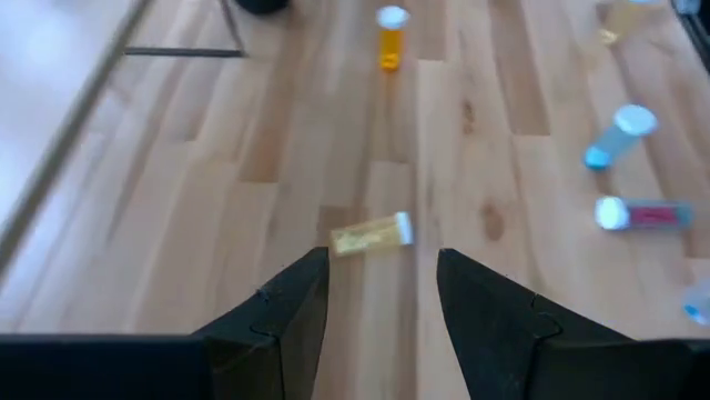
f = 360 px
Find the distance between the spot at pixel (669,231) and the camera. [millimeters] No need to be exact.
~309 mm
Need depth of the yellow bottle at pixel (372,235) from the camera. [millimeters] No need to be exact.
~315 mm
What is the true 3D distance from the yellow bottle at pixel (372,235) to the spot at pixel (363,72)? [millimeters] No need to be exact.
~200 mm
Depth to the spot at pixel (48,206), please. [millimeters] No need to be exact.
~335 mm
